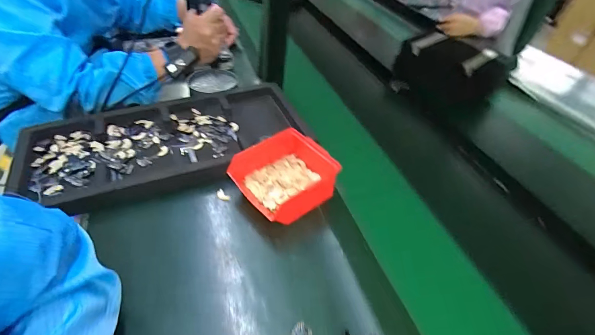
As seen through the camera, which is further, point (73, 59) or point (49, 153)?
point (73, 59)

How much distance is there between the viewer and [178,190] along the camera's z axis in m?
0.483

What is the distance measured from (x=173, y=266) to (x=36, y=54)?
1.465 feet

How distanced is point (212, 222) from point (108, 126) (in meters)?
0.299

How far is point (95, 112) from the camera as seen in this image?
0.577 meters

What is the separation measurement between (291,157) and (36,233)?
35.7cm

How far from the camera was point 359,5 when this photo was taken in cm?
144.4

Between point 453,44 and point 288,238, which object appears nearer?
point 288,238

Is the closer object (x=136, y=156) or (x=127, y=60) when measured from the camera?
(x=136, y=156)

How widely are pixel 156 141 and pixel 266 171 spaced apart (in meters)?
0.217

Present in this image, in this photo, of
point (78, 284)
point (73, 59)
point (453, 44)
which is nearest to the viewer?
point (78, 284)

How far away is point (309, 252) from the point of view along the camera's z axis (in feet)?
1.423

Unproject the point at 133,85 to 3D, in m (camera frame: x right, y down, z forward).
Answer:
(-0.318, -0.159, 0.598)

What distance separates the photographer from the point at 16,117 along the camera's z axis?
635 millimetres

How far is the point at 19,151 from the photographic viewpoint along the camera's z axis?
0.518 meters

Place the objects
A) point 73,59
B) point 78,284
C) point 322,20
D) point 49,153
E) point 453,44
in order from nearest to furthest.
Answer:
1. point 78,284
2. point 49,153
3. point 73,59
4. point 453,44
5. point 322,20

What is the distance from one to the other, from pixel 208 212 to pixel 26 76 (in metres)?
0.403

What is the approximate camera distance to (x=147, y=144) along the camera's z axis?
55.5cm

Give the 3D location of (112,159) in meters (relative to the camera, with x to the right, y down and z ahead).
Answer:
(-0.310, -0.013, 0.512)

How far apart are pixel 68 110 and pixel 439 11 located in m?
1.258

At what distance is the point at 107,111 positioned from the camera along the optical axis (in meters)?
0.583

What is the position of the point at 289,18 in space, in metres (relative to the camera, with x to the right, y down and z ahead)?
(-0.034, -0.598, 1.276)

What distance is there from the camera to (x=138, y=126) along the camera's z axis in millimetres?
586
